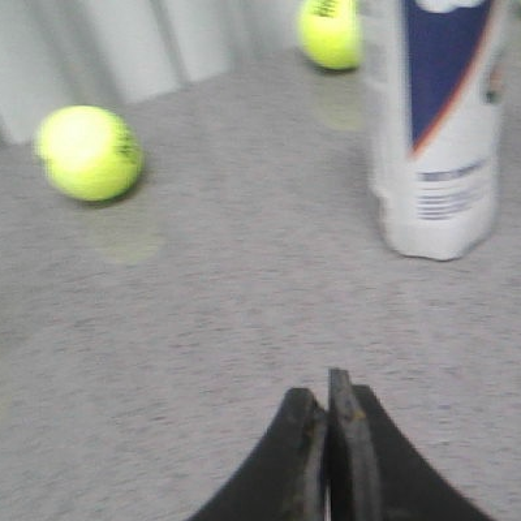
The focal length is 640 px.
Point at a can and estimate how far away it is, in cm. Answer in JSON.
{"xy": [433, 77], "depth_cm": 30.2}
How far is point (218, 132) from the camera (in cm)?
53.3
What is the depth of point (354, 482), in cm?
9.0
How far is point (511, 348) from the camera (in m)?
0.340
